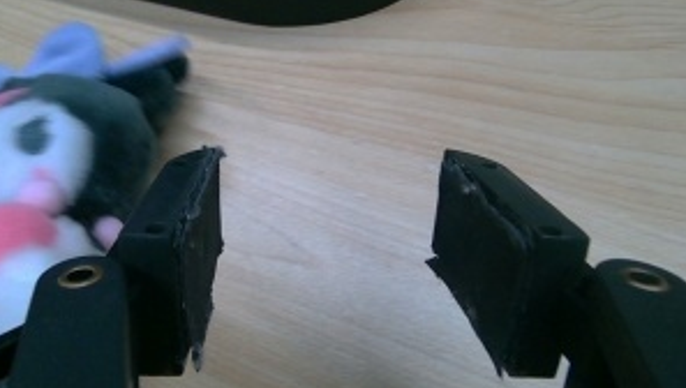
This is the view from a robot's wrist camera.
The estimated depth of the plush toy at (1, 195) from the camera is 10 centimetres.
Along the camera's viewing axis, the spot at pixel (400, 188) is 17 centimetres out.
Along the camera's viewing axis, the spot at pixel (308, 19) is 21 centimetres out.
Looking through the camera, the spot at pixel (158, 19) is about 22 centimetres away.
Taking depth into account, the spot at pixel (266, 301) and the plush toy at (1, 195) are 8 centimetres apart.
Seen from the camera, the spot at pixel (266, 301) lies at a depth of 15 centimetres.
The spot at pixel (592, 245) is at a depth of 16 centimetres.
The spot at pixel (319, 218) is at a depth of 16 centimetres.
